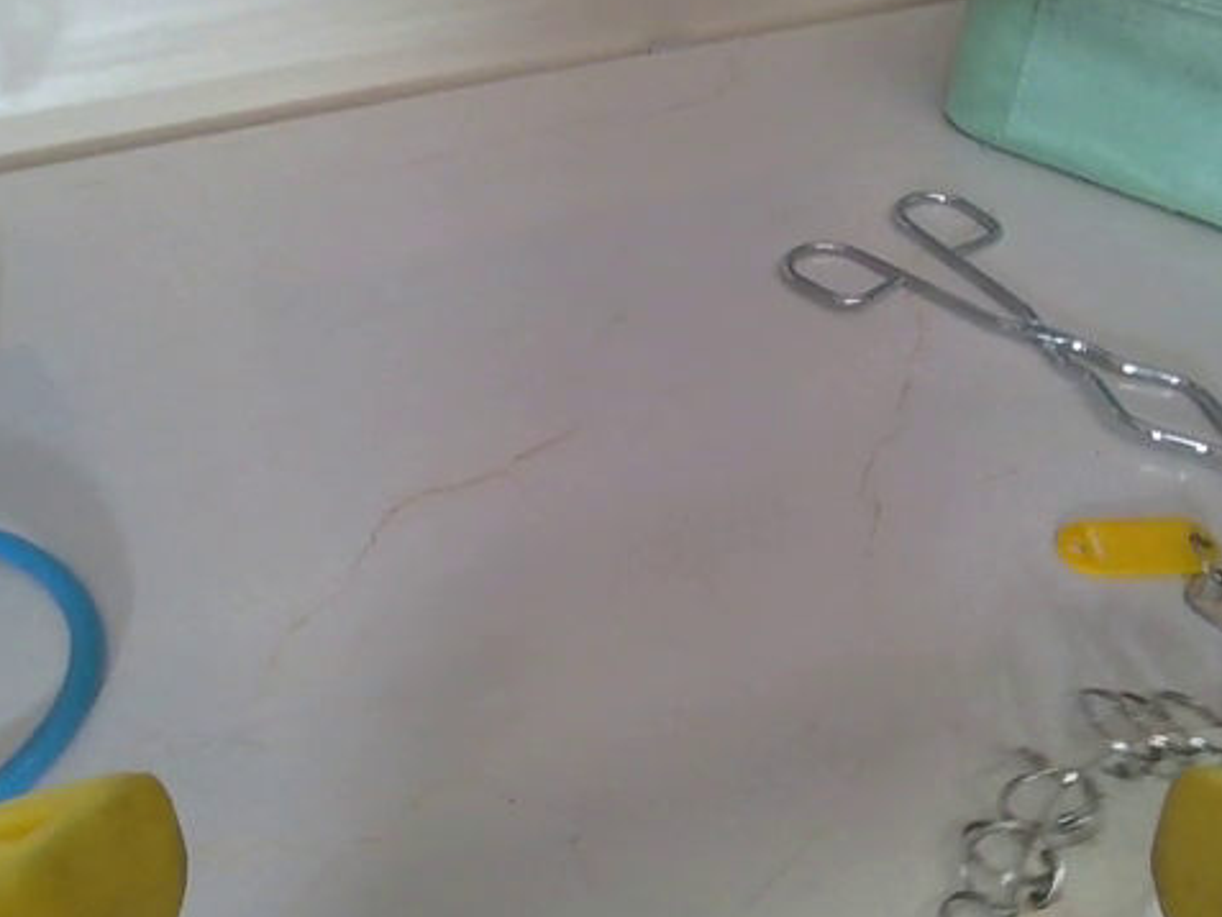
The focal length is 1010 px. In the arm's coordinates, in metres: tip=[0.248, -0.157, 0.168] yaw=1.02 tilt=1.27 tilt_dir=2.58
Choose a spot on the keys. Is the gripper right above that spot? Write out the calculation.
Keys: at (1131, 544)
Going straight down, the gripper lands: below the picture
Offset right in the picture ≈ 0.149 m
Offset up in the picture ≈ 0.164 m
Picture right, in the arm's axes = (cos(yaw), sin(yaw)) = (cos(1.02), sin(1.02)) = (0.523, 0.852)
Picture up, in the arm's axes = (-sin(yaw), cos(yaw)) = (-0.852, 0.523)
Move = offset right × picture right + offset up × picture up = 0.149 × (0.523, 0.852) + 0.164 × (-0.852, 0.523) = (-0.062, 0.213) m
Target = tip + move = (0.248, -0.157) + (-0.062, 0.213) = (0.186, 0.056) m
Distance to move = √((-0.062)² + 0.213²) = 0.222 m
Lined up (within 0.02 m)? 0.222 ≥ 0.02, so no
